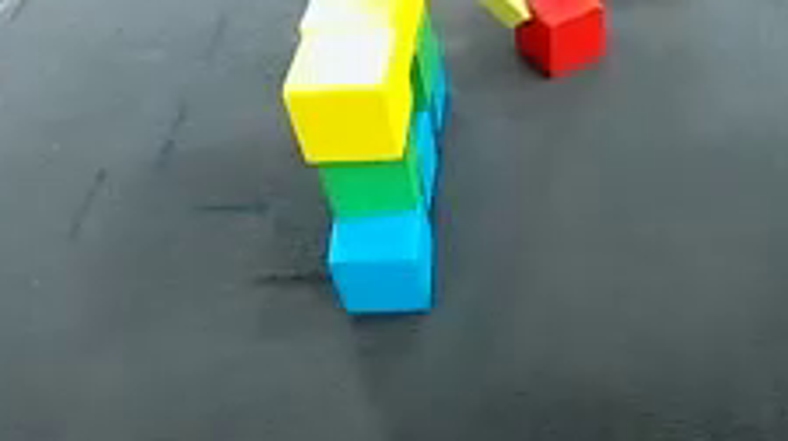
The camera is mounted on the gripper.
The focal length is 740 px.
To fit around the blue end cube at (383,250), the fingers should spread 3.4 centimetres.
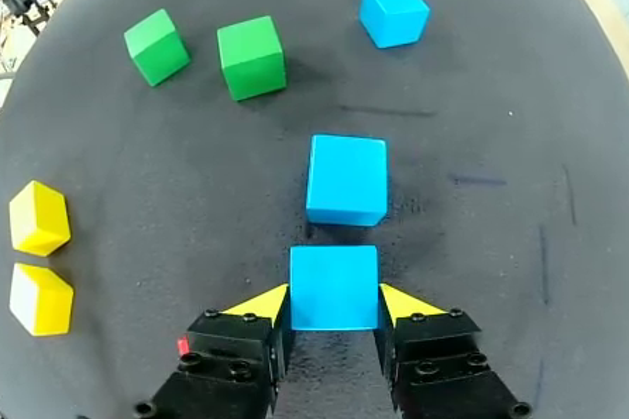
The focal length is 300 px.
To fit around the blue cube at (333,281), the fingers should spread 3.0 centimetres.
